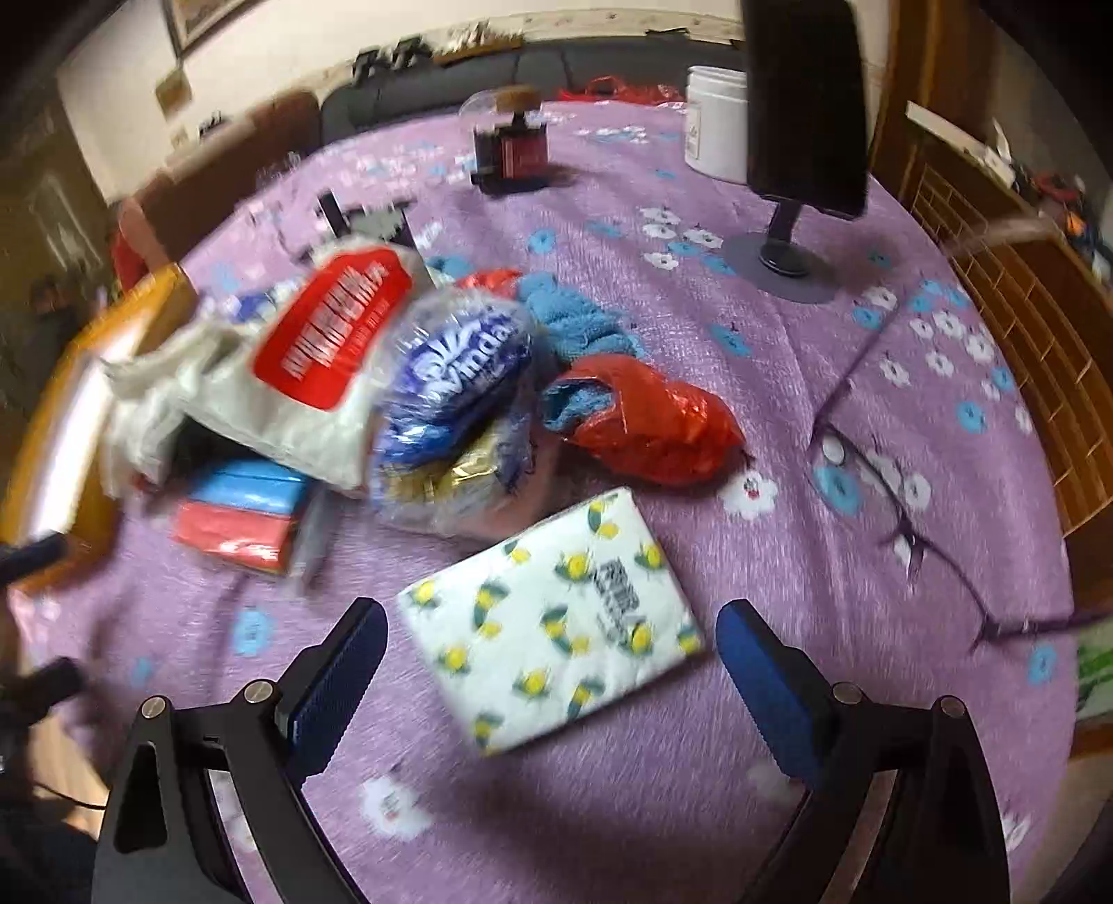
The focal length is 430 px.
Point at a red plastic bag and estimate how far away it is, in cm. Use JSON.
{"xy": [654, 424], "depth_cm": 12.4}
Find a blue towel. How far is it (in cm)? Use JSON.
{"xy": [578, 320], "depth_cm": 15.2}
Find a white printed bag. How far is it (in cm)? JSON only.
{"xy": [306, 362], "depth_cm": 13.6}
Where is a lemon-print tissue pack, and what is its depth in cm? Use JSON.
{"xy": [550, 618], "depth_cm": 11.1}
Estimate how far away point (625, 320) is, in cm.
19.9
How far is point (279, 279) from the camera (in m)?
0.278
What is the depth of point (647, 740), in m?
0.114
